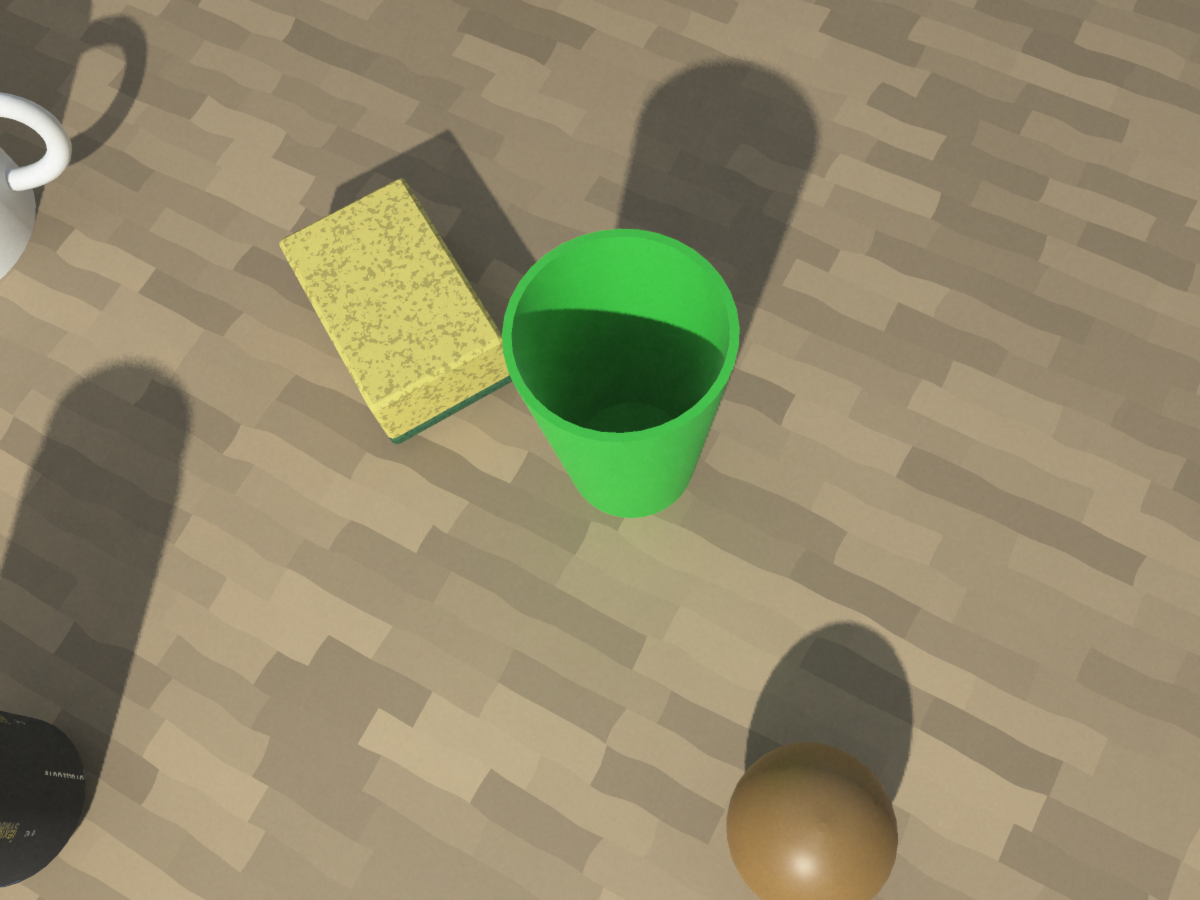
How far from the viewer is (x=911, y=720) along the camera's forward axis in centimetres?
40.2

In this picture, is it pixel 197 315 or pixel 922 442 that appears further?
pixel 197 315

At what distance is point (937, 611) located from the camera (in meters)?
0.416

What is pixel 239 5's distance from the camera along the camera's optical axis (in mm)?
543

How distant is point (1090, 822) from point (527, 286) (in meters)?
0.275

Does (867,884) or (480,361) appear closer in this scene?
(867,884)

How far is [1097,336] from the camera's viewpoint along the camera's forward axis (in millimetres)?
452

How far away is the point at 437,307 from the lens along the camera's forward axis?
1.414 ft

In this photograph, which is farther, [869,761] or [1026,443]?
[1026,443]

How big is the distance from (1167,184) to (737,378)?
0.212 metres

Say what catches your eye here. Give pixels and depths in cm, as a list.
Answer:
- ball [811, 826]: 33.8 cm

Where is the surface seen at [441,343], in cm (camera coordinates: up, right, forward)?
(4.2, -6.2, 42.5)

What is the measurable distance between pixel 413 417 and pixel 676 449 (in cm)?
13.5

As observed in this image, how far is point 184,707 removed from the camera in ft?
1.379

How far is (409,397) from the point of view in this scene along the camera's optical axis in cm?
42.4

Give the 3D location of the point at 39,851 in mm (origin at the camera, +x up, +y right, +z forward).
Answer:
(-143, -200, 385)

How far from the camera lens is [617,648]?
41.8 cm

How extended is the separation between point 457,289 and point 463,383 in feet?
0.124
